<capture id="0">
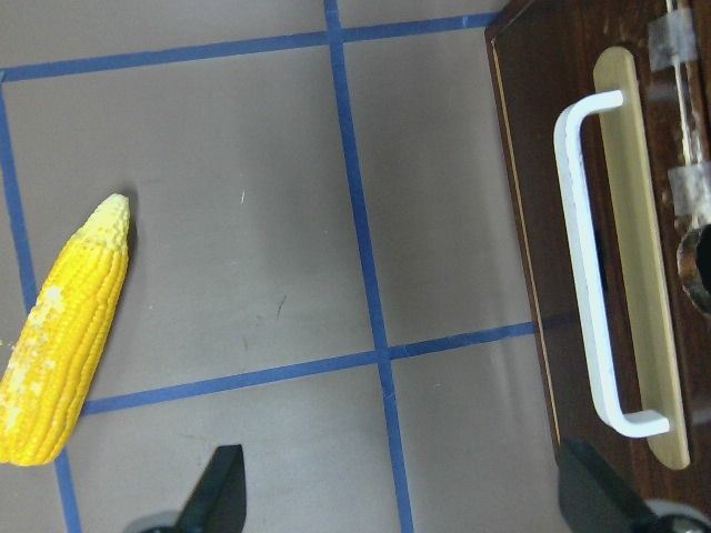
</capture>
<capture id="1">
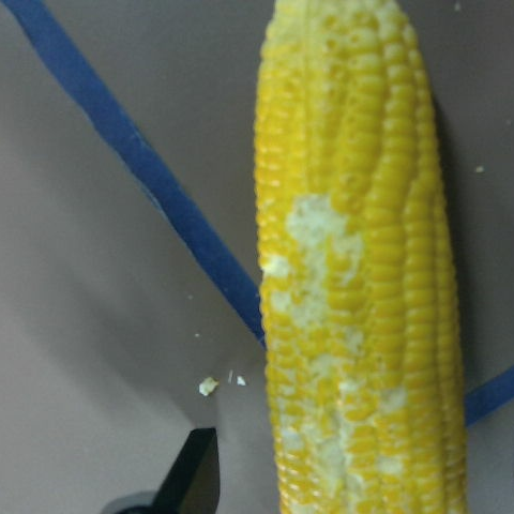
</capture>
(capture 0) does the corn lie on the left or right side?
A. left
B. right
A. left
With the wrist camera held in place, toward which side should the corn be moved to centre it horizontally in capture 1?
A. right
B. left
B. left
